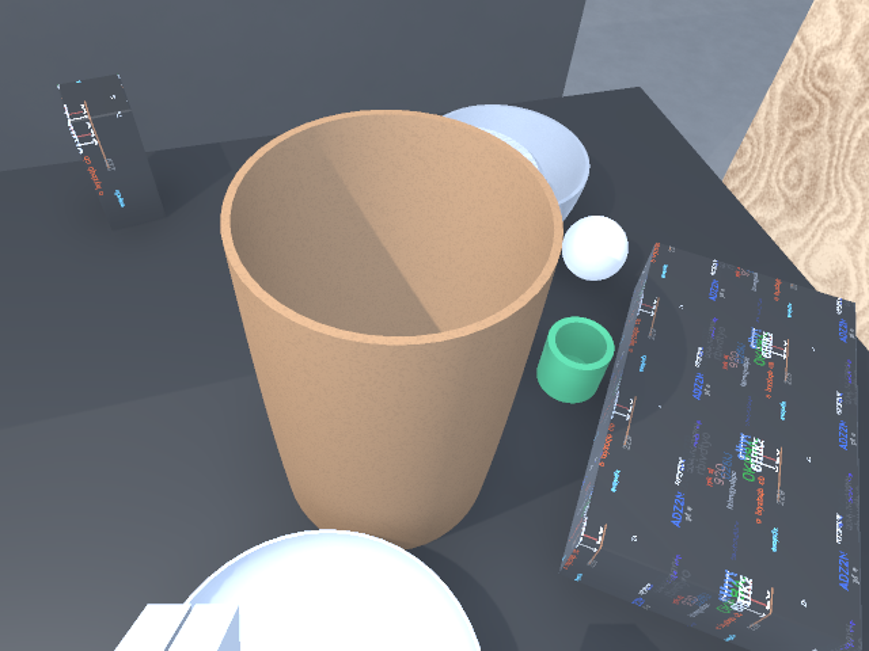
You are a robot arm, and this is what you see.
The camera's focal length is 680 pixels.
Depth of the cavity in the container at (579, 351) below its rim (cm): 3.0 centimetres
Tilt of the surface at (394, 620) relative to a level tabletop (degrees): 28 degrees
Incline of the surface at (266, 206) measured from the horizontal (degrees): 90 degrees
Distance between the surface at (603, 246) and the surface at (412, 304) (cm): 13.6 centimetres
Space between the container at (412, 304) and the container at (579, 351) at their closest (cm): 4.3 centimetres
